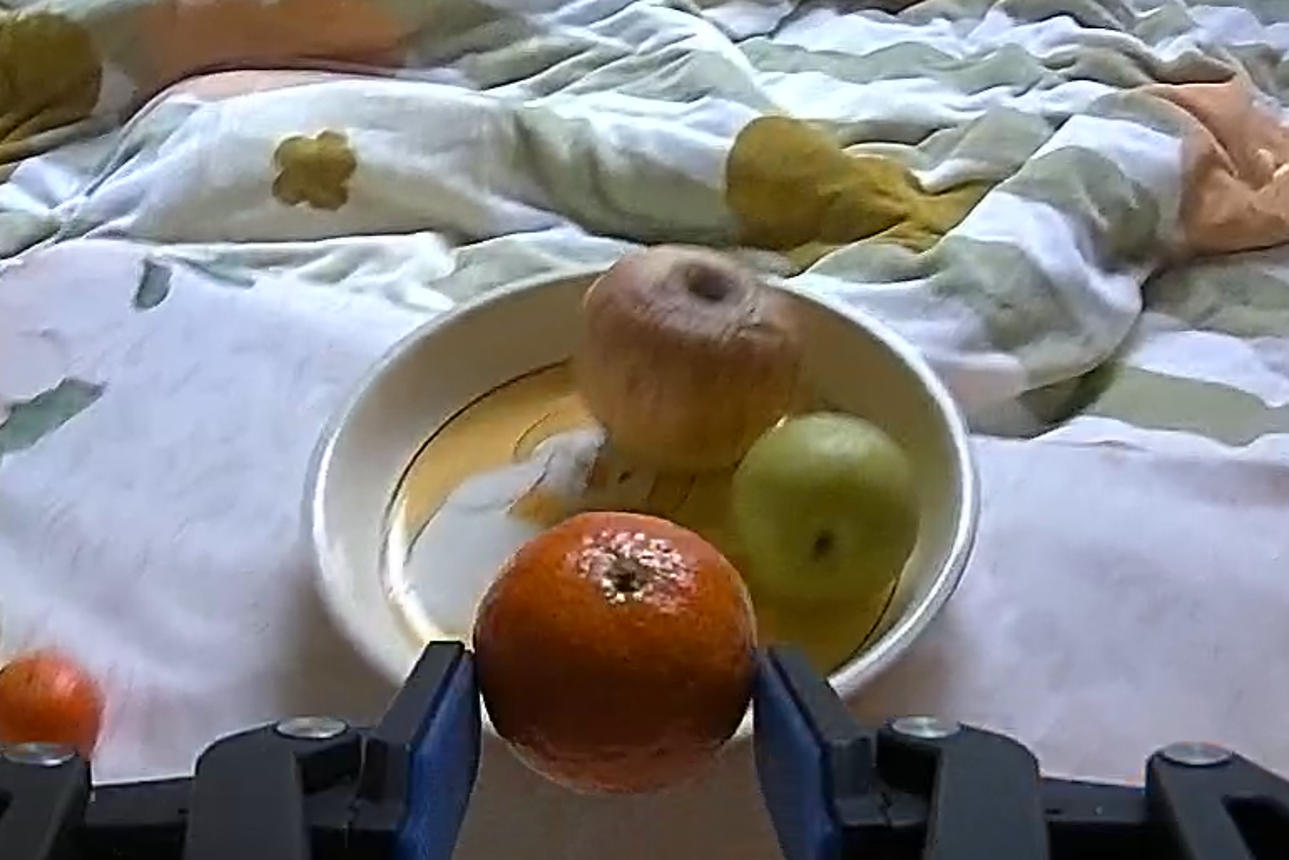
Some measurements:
Input: If the robot collected items in top-down order as shown in the photo, which of the small tangerine @ x=47, y=705 or the green apple @ x=823, y=509 would be collected earlier?
Output: the green apple
Input: To drag the small tangerine @ x=47, y=705 away from the brown apple @ x=687, y=350, should I pull it leftward in the picture?
Output: yes
Input: If a printer prints this photo starting from its bottom edge, which of the small tangerine @ x=47, y=705 or the green apple @ x=823, y=509 gets printed first?
Output: the small tangerine
Input: To drag the green apple @ x=823, y=509 away from the small tangerine @ x=47, y=705, should I pull it leftward in the picture?
Output: no
